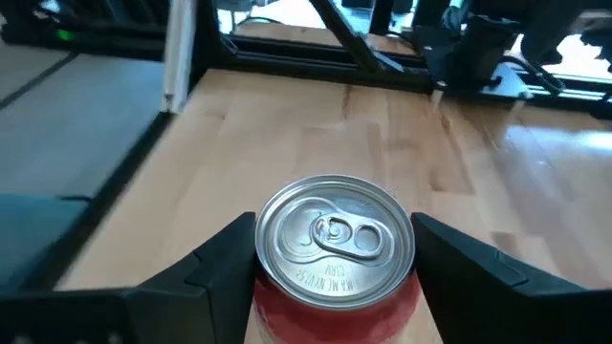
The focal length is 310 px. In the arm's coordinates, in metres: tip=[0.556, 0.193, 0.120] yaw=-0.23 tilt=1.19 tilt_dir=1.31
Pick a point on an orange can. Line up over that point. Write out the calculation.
Orange can: at (334, 250)
Where the gripper would land: (341, 225)
Offset right in the image ≈ -0.004 m
Offset up in the image ≈ -0.014 m
Image right, in the arm's axes = (cos(yaw), sin(yaw)) = (cos(-0.23), sin(-0.23)) = (0.974, -0.228)
Image up, in the arm's axes = (-sin(yaw), cos(yaw)) = (0.228, 0.974)
Move = offset right × image right + offset up × image up = -0.004 × (0.974, -0.228) + (-0.014) × (0.228, 0.974) = (-0.007, -0.013) m
Goal = tip + move = (0.556, 0.193) + (-0.007, -0.013) = (0.549, 0.180) m
Distance to move = √((-0.007)² + (-0.013)²) = 0.015 m
Lined up to begin with (within 0.02 m)? 0.015 < 0.02, so yes
